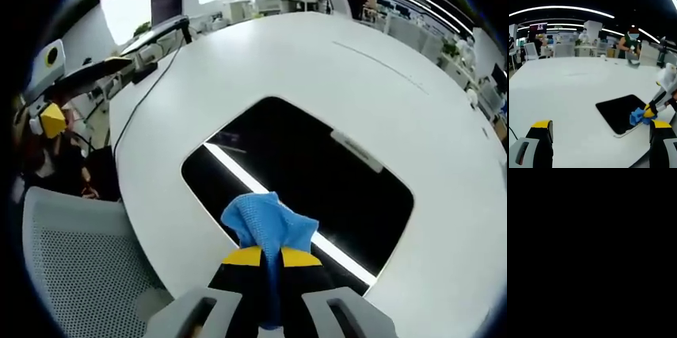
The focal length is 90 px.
The distance from the camera to the blue cloth @ x=638, y=117 is 25 cm.
The distance from the camera to point x=575, y=31 is 503 cm.
The distance from the camera to point x=555, y=61 is 88 cm.
The distance from the camera to point x=556, y=144 is 17 cm.
